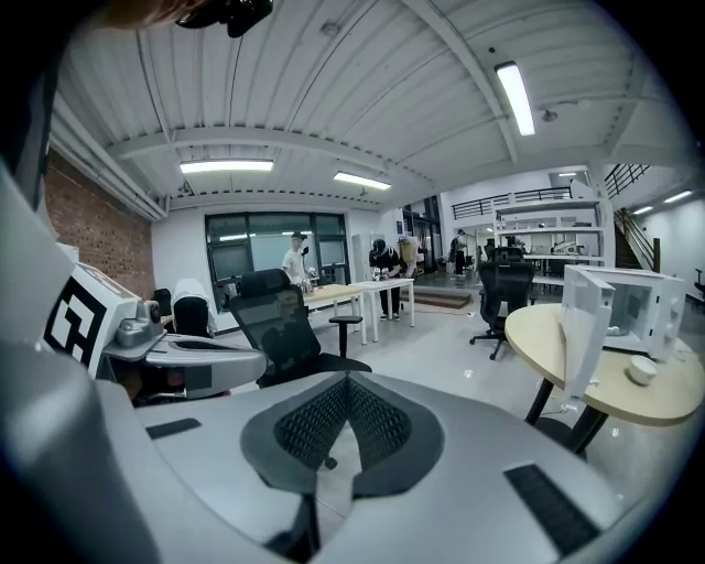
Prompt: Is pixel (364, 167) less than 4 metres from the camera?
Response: Yes.

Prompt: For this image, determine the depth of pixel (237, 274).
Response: 3.34 metres.

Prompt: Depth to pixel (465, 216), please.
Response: 4.69 metres.

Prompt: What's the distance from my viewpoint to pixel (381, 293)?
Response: 3.06 metres.

